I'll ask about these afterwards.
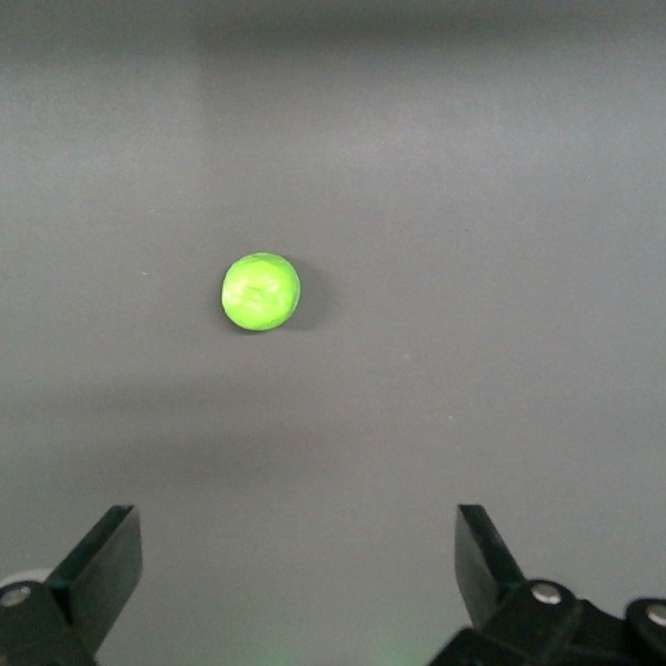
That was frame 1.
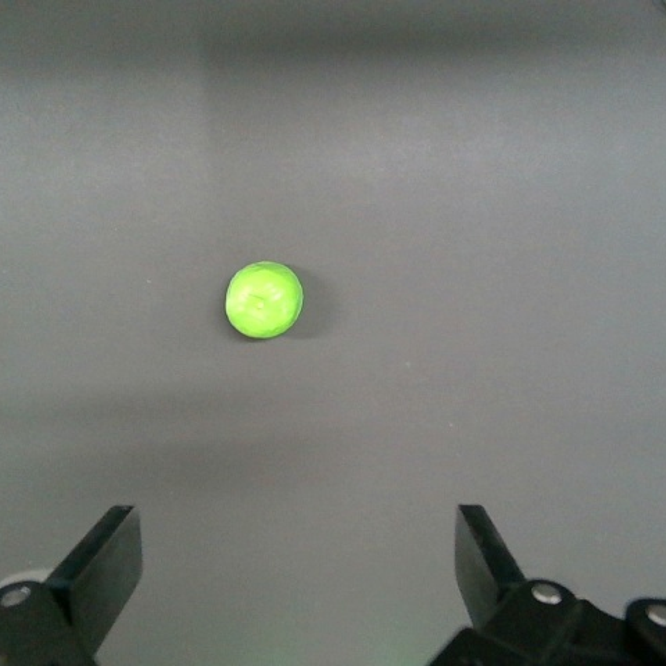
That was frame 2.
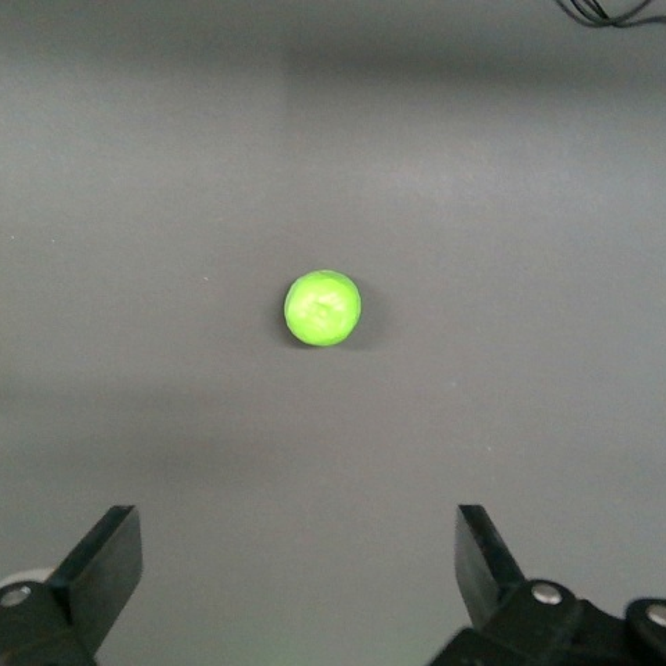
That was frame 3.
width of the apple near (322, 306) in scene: 3.0 in.
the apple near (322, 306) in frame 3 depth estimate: 19.9 in.
